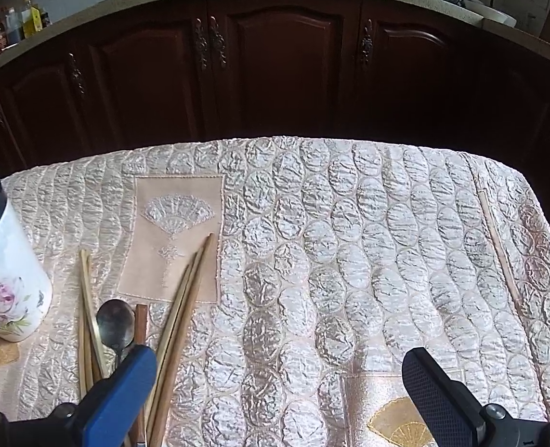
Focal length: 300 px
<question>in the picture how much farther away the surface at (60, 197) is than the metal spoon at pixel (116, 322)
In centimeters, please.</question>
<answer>8.8 cm</answer>
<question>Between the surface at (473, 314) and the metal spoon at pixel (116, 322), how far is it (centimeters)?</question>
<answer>30.7 cm</answer>
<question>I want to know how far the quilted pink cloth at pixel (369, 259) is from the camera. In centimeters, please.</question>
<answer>26.0 cm</answer>
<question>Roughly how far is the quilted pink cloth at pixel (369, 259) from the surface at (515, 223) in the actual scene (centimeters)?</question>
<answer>19.5 cm</answer>
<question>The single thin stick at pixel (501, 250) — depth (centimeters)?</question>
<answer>24.7 cm</answer>
